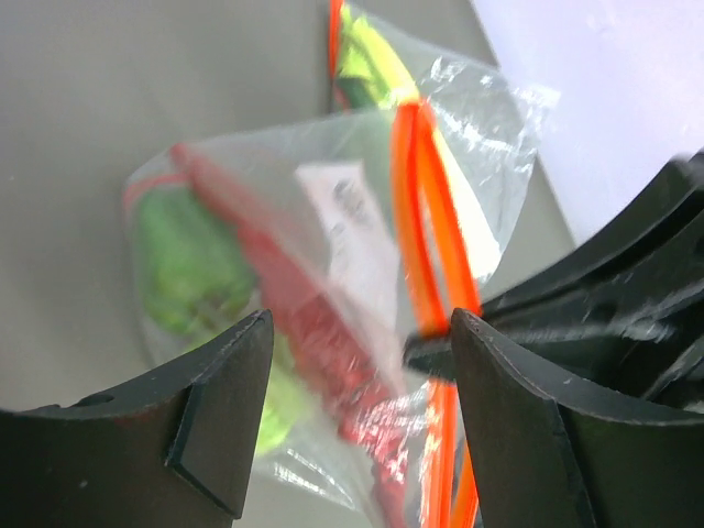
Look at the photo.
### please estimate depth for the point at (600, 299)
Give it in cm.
~13.7 centimetres

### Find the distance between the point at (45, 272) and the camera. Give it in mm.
~304 millimetres

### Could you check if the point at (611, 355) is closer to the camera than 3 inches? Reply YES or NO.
NO

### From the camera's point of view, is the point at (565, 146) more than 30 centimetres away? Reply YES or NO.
YES

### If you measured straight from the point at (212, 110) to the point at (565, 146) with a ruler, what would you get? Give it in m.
~0.537 metres

